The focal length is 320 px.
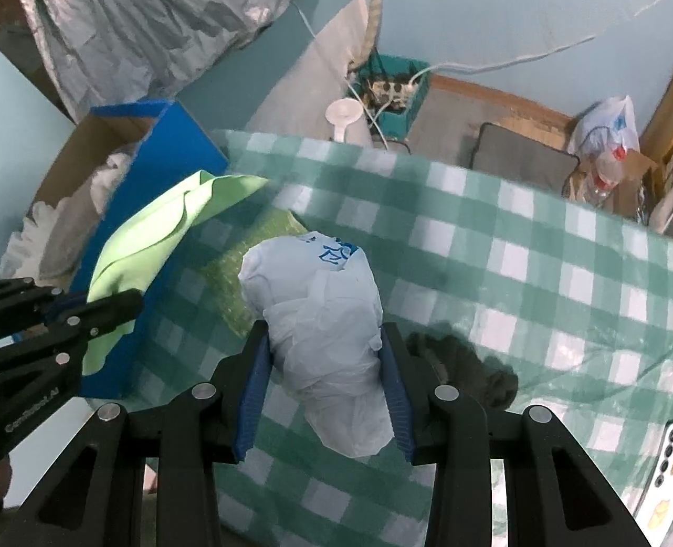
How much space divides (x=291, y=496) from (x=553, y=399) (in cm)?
22.3

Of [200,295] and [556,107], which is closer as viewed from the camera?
[200,295]

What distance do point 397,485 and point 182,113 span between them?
373mm

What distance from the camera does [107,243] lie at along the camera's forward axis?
149mm

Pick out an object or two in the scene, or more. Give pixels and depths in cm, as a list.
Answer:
- crumpled white plastic bag [317,309]: 10.3 cm
- dark cloth [463,366]: 19.7 cm

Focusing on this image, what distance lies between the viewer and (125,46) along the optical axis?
347mm

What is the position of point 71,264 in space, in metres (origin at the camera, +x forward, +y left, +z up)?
(0.201, 0.219, 0.003)

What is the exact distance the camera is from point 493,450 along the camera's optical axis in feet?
0.217

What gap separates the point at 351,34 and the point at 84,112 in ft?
3.277

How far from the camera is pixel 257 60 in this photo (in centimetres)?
67.7

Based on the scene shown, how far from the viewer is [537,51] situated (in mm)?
755

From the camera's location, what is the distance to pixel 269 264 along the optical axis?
0.112m

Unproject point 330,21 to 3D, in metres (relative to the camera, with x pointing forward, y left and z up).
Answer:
(0.835, 0.012, 0.832)

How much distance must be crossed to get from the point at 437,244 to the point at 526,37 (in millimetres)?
1054

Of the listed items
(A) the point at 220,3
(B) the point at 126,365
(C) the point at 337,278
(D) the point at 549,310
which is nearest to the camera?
(C) the point at 337,278

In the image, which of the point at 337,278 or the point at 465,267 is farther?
the point at 465,267

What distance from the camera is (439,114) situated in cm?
112.7

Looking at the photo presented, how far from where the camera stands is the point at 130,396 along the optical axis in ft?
0.919
